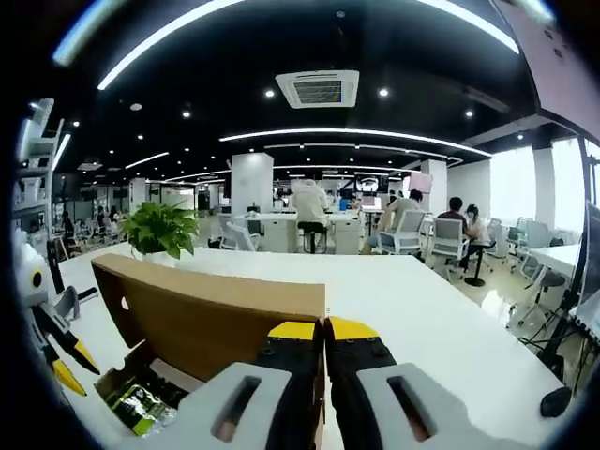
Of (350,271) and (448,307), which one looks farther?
(350,271)

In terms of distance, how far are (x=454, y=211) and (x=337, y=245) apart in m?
2.00

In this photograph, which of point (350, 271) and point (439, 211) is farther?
point (439, 211)

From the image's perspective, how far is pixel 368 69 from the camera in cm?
180.5

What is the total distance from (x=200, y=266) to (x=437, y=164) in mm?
6521

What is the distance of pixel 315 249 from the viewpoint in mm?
3114

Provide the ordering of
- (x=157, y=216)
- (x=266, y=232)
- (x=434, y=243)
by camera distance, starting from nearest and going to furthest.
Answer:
1. (x=157, y=216)
2. (x=434, y=243)
3. (x=266, y=232)

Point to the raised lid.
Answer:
(216, 313)

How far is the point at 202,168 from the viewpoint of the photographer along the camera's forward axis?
17.057ft

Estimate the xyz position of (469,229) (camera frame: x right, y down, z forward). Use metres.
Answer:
(2.533, -0.003, 2.558)

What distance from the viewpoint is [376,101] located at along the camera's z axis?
8.637 ft

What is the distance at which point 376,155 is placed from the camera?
5.47m

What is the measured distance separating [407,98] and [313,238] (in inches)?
106.39

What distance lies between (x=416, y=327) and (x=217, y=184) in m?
6.14

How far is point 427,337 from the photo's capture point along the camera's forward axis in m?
0.36

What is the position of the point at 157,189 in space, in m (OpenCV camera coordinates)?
(-5.401, -1.343, 4.976)

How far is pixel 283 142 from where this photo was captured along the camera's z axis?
15.888ft

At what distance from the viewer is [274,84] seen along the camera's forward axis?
2191mm
